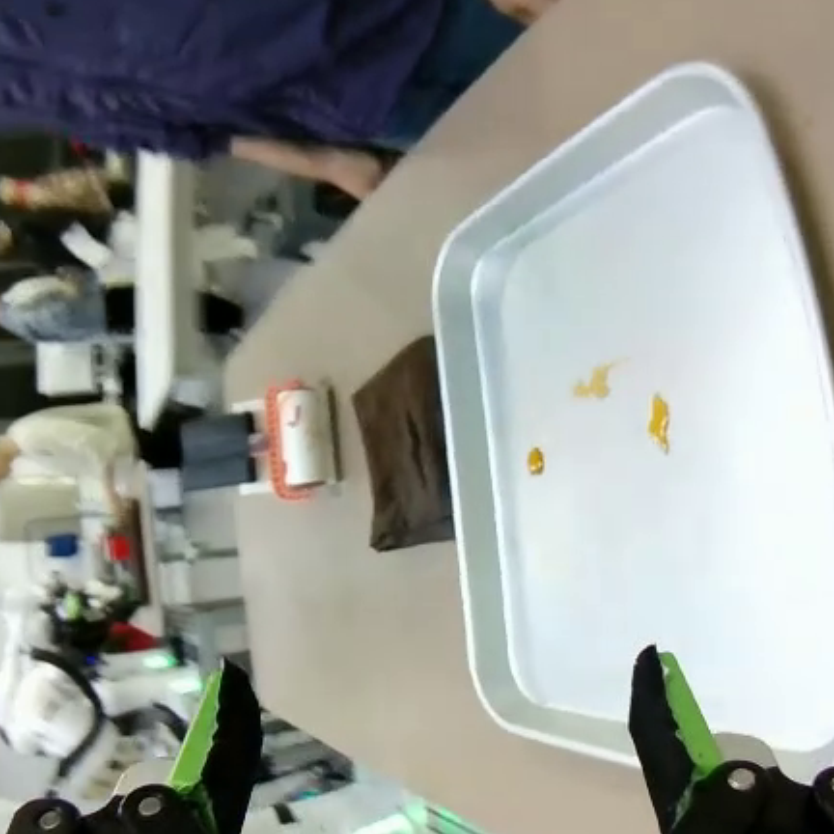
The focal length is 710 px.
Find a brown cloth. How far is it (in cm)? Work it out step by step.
Position in the image: (400, 398)
Endpoints: (392, 359), (412, 545)
Span in the image = sqrt((412 - 392)^2 + (545 - 359)^2) = 187 px
Real span: about 16.8 cm
Distance from the camera = focal length * real span / span in the image = 710 * 16.8 / 187 = 63.8 cm
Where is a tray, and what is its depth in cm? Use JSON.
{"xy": [643, 257], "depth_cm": 37.1}
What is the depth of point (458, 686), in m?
0.58
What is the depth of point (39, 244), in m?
3.64
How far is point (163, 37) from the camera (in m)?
0.52
